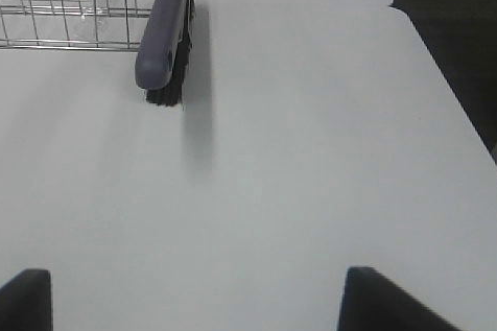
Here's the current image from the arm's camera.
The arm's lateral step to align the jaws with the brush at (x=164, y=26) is 19 millimetres left.
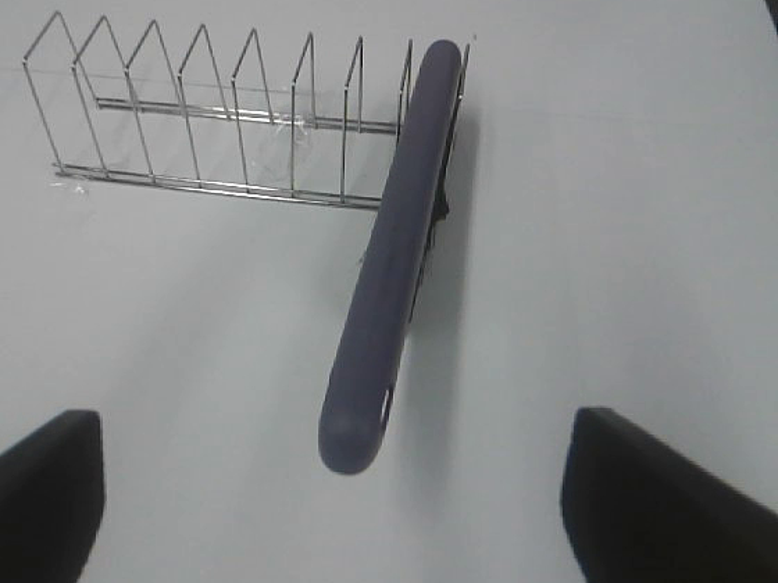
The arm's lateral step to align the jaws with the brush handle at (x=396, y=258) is 34 millimetres right.
